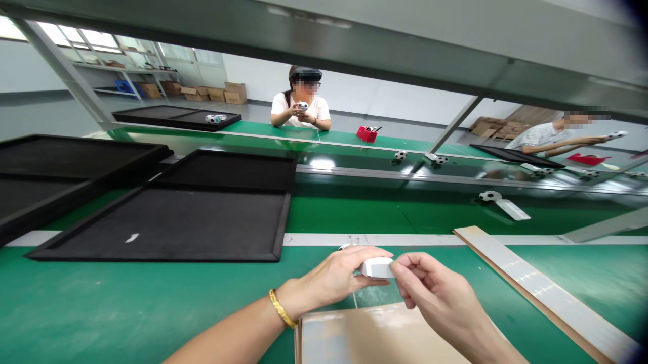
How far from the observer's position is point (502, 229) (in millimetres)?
599

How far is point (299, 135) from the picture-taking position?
4.257 feet

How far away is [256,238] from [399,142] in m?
1.376

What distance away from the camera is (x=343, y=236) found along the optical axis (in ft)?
1.397

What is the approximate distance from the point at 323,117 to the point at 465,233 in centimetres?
126.1

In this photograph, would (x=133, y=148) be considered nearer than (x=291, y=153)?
Yes

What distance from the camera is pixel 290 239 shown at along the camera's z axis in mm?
399

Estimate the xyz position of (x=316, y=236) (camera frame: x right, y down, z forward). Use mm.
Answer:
(-10, 184, 413)

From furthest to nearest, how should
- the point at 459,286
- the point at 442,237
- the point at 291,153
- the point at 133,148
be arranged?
1. the point at 291,153
2. the point at 133,148
3. the point at 442,237
4. the point at 459,286

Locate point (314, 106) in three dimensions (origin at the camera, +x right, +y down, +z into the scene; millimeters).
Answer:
(-49, -789, 1232)

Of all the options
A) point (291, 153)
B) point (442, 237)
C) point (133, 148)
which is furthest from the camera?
point (291, 153)

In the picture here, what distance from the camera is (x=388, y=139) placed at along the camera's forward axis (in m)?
1.283

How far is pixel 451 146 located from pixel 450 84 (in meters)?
1.076

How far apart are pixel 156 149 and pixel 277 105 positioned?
2.821 feet

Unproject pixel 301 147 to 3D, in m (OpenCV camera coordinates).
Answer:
(-0.147, -0.372, 1.249)

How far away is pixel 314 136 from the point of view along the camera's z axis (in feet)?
4.386

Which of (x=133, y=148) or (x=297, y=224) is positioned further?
(x=133, y=148)

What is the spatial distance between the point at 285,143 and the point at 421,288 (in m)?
1.277

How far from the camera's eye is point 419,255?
20.1 centimetres

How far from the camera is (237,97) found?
4.608 meters

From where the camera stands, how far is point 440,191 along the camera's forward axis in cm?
155.4

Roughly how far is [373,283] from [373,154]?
1275mm
